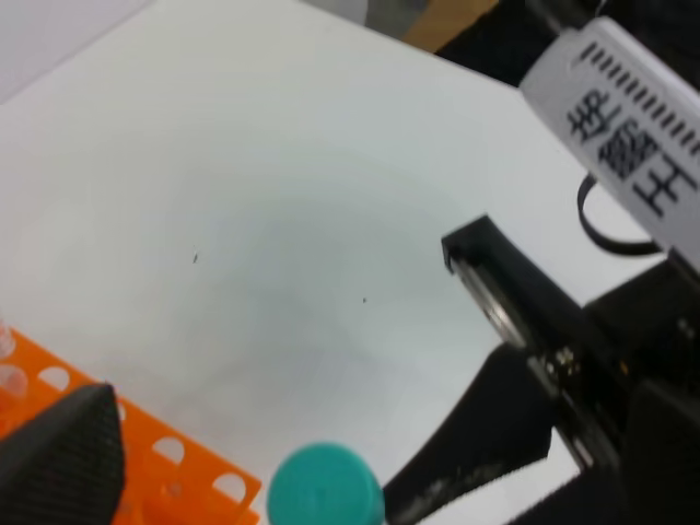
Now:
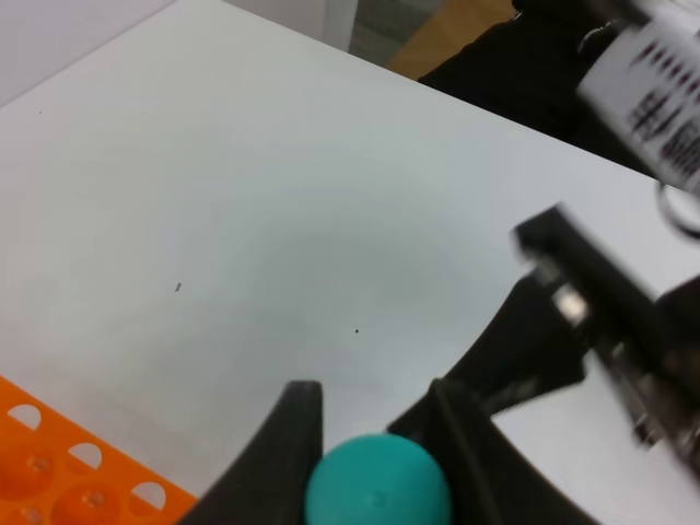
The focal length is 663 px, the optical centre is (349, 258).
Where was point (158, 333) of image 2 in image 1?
[177, 301]
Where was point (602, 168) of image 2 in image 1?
hidden
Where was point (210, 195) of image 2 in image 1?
[225, 171]
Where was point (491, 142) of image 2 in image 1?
[498, 115]
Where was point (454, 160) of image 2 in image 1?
[460, 133]
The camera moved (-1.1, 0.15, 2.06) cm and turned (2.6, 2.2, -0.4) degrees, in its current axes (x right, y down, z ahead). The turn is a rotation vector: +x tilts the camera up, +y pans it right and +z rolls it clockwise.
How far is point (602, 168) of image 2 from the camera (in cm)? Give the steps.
Same point in image 1: hidden, so can't triangulate
Depth ≈ 48.7 cm
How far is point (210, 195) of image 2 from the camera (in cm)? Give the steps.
Same point in image 1: (225, 171)
Lens distortion: small
Without the rotation = (225, 171) rotated by (-2.6, -2.2, 0.4) degrees = (200, 200)
Parallax in x = 200 − 210 = -10 px
Pixels from centre = 200 − 349 = -149 px
Depth = (focal length × move right − pixels from centre × move ahead) / parallax = (663 × (-1.1) − (-149) × 2.06) / (-10) = (-729.3 − (-306.94)) / (-10) = -422.36 / (-10) = 42.2 cm
